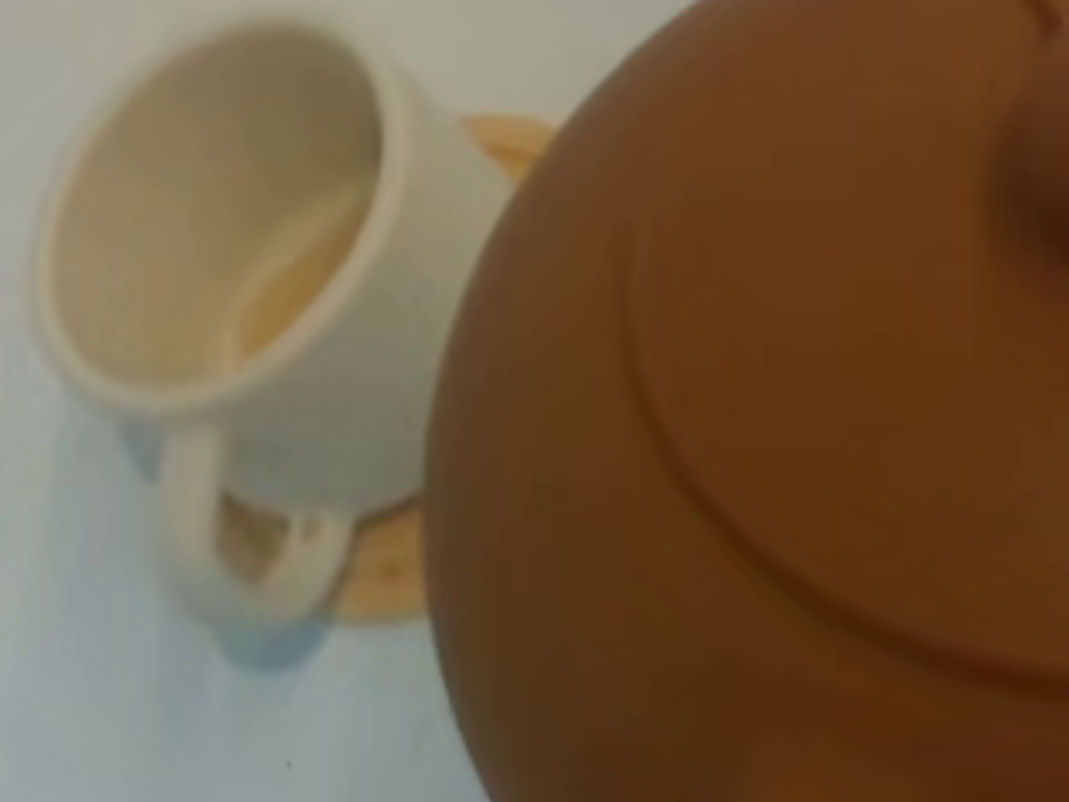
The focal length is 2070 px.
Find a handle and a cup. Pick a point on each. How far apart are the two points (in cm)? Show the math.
Handle: pixel (231, 580), depth ≈ 24.3 cm
Cup: pixel (268, 221), depth ≈ 27.8 cm
Offset in the image plane ≈ 4.9 cm
Depth offset = 27.8 - 24.3 = 3.5 cm
Distance = √(offset in the image plane² + depth offset²) = √(4.9² + 3.5²) = 6.0 cm
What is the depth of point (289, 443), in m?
0.246
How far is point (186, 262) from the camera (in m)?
0.270
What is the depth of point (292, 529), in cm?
26.2
